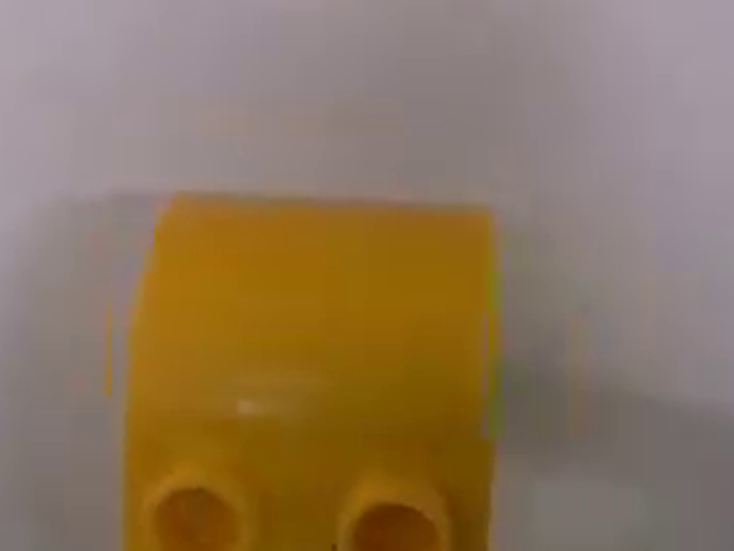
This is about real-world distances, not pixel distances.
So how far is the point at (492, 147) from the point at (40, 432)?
Roughly 57 mm in a straight line.
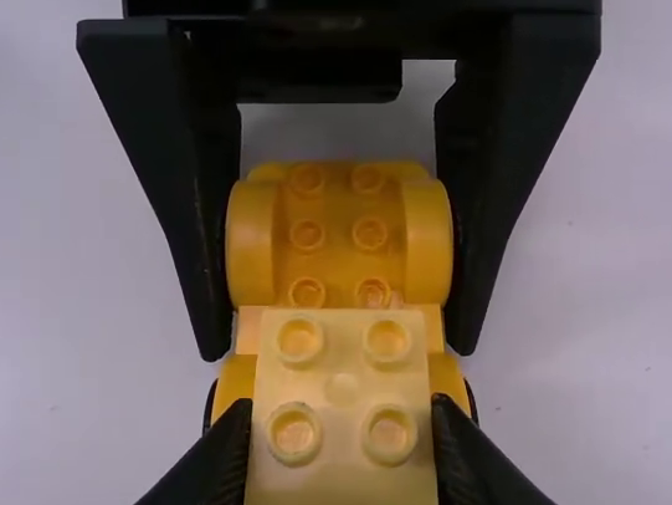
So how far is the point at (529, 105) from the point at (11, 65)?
Roughly 198 mm in a straight line.
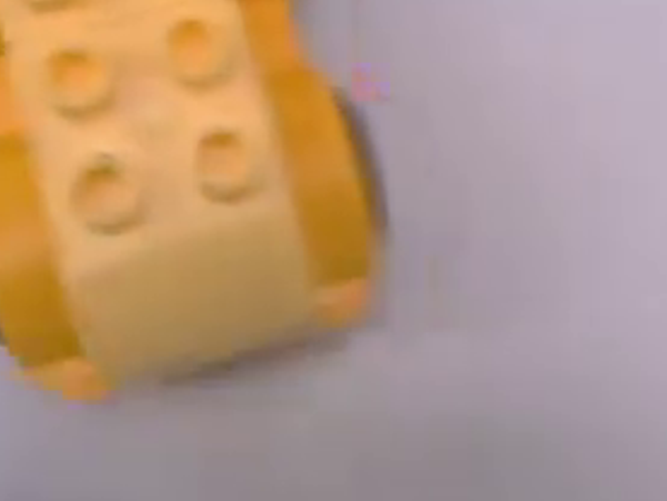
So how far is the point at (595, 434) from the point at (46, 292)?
Roughly 97 mm in a straight line.
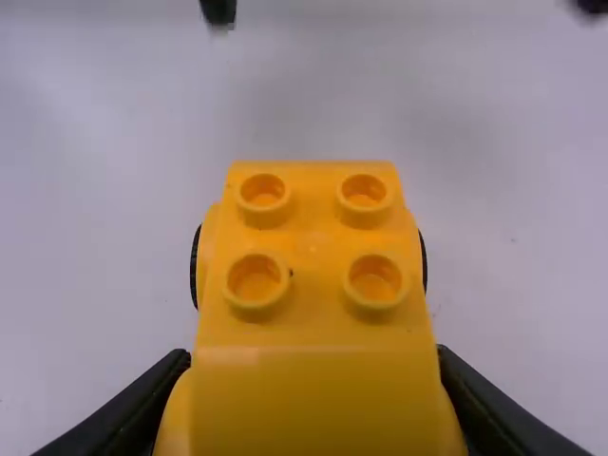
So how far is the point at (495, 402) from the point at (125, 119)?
Roughly 176 mm in a straight line.
